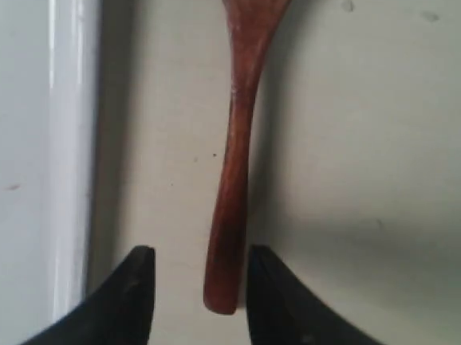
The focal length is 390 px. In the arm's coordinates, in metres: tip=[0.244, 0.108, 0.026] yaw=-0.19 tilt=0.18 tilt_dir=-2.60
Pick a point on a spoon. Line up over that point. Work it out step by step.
Spoon: at (237, 170)
Where the gripper would land: (213, 214)
Gap right in the picture ≈ 0.007 m
Gap up in the picture ≈ 0.020 m
Picture right, in the arm's axes = (cos(yaw), sin(yaw)) = (cos(-0.19), sin(-0.19)) = (0.982, -0.189)
Picture up, in the arm's axes = (-sin(yaw), cos(yaw)) = (0.189, 0.982)
Move = gap right × picture right + gap up × picture up = 0.007 × (0.982, -0.189) + 0.020 × (0.189, 0.982) = (0.011, 0.018) m
Target = tip + move = (0.244, 0.108) + (0.011, 0.018) = (0.255, 0.126) m
Length of the move = √(0.011² + 0.018²) = 0.021 m
Lined up to begin with (within 0.02 m)? 0.021 ≥ 0.02, so no
